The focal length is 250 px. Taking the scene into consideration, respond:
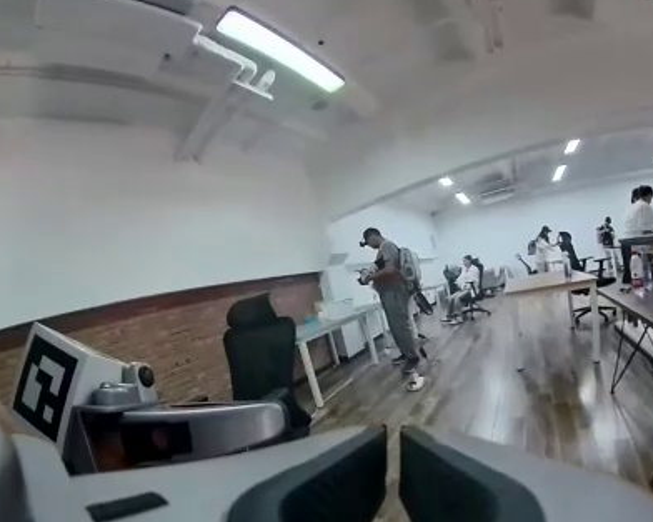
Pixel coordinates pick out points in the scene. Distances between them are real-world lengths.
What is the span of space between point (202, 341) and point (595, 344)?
362.8 centimetres

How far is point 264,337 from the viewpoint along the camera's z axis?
53.06 inches

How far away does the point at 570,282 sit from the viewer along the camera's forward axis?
1400 mm

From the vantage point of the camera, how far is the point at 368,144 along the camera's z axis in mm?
3316

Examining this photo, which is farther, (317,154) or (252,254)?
(317,154)

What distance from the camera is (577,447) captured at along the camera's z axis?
63.4 cm

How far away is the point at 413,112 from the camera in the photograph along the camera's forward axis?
2867 millimetres

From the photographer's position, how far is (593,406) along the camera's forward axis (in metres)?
0.82

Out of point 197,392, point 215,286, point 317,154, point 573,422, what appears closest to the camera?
point 573,422

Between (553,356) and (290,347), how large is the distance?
2.42 metres

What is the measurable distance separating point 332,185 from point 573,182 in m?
5.30

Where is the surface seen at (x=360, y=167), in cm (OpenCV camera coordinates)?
(42.7, -128.6, 341.2)

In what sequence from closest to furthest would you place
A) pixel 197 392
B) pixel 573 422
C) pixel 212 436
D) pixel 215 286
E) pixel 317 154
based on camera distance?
1. pixel 212 436
2. pixel 573 422
3. pixel 197 392
4. pixel 215 286
5. pixel 317 154

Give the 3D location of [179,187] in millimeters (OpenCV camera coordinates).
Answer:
(-1489, -753, 2497)

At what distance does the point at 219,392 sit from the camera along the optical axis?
2.29m

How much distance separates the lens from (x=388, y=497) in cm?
89.8

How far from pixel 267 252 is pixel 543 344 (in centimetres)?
339.5

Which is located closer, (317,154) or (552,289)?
(552,289)

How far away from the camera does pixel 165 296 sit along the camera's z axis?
7.366 feet

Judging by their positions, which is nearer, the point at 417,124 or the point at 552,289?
the point at 552,289

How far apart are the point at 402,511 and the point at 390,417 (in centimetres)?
92.3

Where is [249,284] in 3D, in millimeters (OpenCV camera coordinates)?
(-882, 248, 2899)

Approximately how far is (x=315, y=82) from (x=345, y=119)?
4.582 ft
